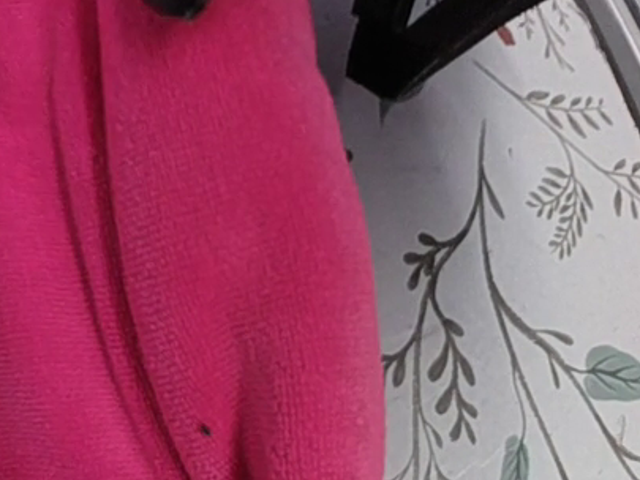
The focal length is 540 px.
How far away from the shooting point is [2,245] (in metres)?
0.10

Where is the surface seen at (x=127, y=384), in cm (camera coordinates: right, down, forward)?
(-3.5, 2.6, 9.2)

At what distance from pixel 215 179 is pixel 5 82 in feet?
0.21

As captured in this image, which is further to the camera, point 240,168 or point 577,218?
point 577,218

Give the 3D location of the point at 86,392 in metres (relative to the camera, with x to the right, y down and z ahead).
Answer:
(-0.043, 0.028, 0.090)

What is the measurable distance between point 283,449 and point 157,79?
66 millimetres

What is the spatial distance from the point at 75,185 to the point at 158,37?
1.33 inches

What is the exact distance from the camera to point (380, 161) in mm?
127

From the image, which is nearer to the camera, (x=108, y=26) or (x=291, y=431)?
(x=291, y=431)

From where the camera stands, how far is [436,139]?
132 mm

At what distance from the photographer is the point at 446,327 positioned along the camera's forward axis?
12.0cm

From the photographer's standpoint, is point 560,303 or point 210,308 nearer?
point 210,308

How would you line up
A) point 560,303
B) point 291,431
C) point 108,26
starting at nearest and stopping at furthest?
point 291,431, point 108,26, point 560,303

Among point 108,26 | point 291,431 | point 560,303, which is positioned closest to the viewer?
point 291,431

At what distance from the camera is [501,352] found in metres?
0.12

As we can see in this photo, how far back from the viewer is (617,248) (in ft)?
0.45

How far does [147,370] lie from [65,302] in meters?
0.02

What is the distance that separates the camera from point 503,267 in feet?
0.42

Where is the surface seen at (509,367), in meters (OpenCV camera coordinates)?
(0.045, 0.030, 0.121)

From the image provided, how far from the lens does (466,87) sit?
0.454 ft

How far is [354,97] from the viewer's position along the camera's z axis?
13.1 centimetres

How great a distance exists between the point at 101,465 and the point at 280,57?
0.266 ft

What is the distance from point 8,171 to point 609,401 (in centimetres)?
15.4
